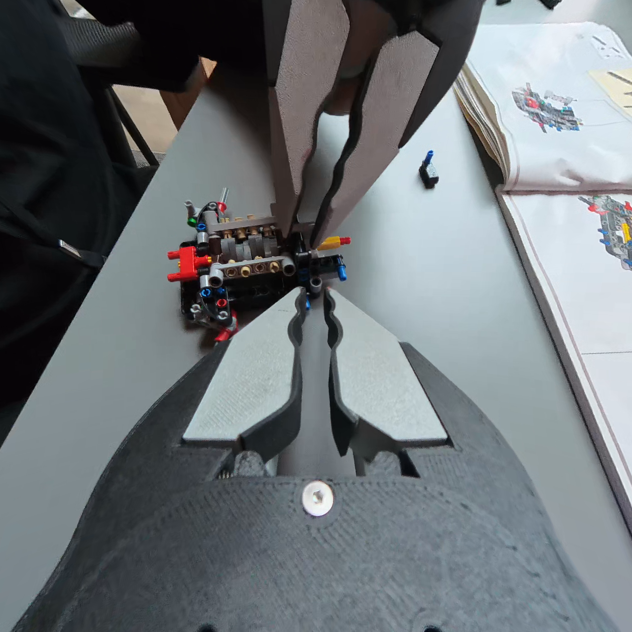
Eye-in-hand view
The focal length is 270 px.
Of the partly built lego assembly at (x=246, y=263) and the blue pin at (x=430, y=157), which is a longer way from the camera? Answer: the blue pin
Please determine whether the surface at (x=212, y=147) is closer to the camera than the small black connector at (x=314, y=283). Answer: no
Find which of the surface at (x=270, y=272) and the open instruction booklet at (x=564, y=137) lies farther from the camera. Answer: the open instruction booklet at (x=564, y=137)
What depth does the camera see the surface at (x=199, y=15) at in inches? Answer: 9.5 inches
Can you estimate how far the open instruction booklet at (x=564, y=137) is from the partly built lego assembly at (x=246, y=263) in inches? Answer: 11.2 inches
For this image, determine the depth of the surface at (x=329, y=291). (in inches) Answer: 5.1 inches
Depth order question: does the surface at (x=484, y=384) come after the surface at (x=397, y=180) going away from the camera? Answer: no
